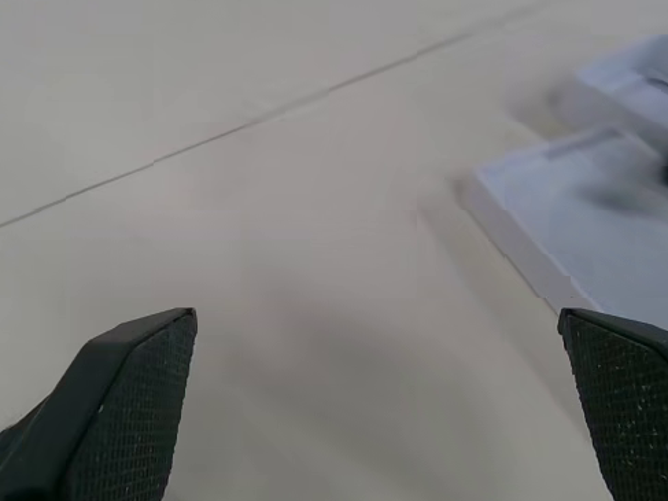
Q: What distance separates point <582, 332> from the camera?
a. 5.2 centimeters
b. 9.6 centimeters
c. 32.3 centimeters
d. 17.6 centimeters
A: b.
Q: What distance separates point <453, 213> from the camera?
a. 26.3 centimeters
b. 49.0 centimeters
A: a.
Q: distance from camera to point <432, 250>?
a. 24.4 centimeters
b. 42.9 centimeters
A: a.
Q: In this image, is point <656, 339> over 4 centimeters away from the camera?
a. No
b. Yes
A: b.
Q: Estimate depth: point <91, 438>.
a. 5.9 centimeters
b. 9.3 centimeters
c. 14.7 centimeters
A: a.
Q: Which is nearer in depth, point <641, 365> or point <498, 203>?
a. point <641, 365>
b. point <498, 203>
A: a.
Q: Could you tell me how far apart point <91, 438> and point <453, 213> really are?
a. 22.4 centimeters
b. 13.8 centimeters
c. 8.6 centimeters
d. 36.2 centimeters
A: a.
Q: Not the pixel distance, the real one: how far is point <656, 339> from point <641, 365> in cm?
A: 0.4 centimeters
